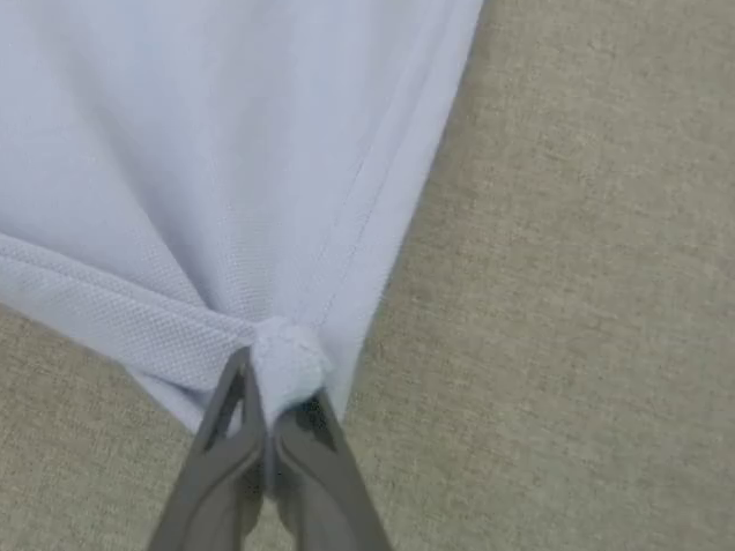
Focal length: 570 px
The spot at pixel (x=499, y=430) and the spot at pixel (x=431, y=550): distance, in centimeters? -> In the real scene, the spot at pixel (x=499, y=430) and the spot at pixel (x=431, y=550) are separated by 3.8 cm, point to point.
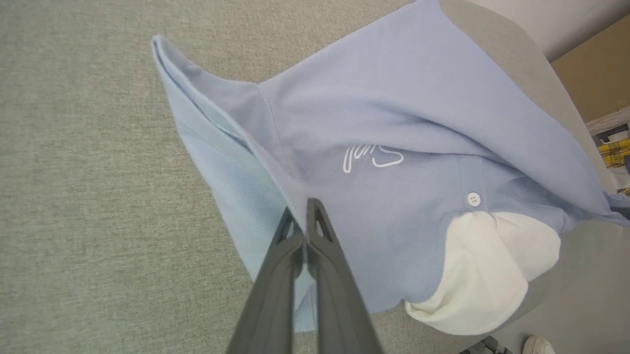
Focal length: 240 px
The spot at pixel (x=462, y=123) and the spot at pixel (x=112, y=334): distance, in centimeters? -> In the real scene, the spot at pixel (x=462, y=123) and the spot at pixel (x=112, y=334) are separated by 27.7 cm, point to point.
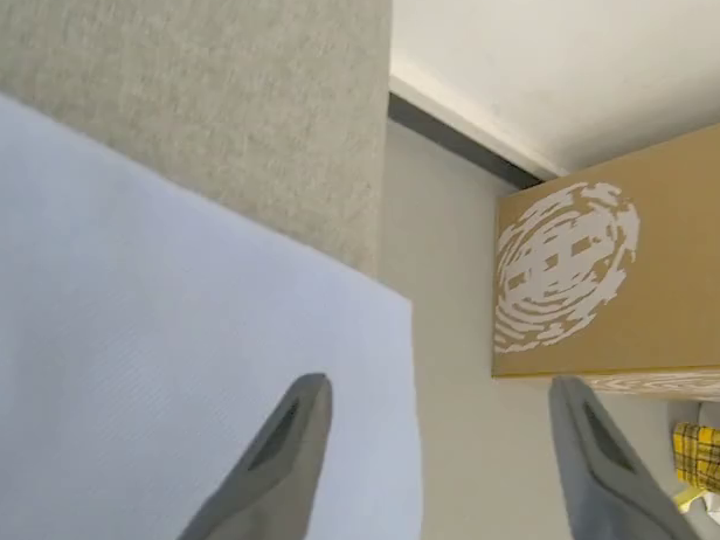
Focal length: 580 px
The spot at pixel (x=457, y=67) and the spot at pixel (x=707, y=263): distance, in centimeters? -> In the real scene, the spot at pixel (x=457, y=67) and the spot at pixel (x=707, y=263) are separated by 30.1 cm, point to point.
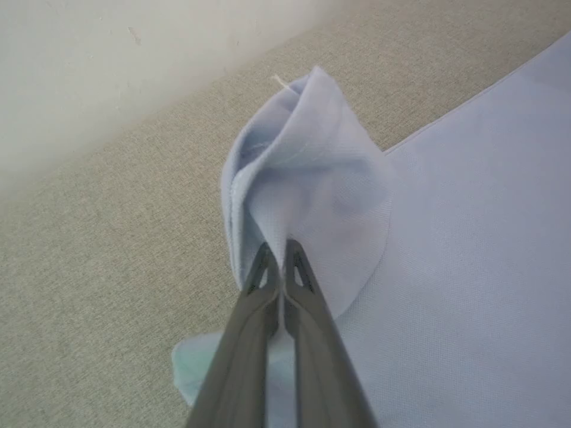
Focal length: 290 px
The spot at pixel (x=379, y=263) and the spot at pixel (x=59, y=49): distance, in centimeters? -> In the real scene, the spot at pixel (x=379, y=263) and the spot at pixel (x=59, y=49) are separated by 33.9 cm, point to point.
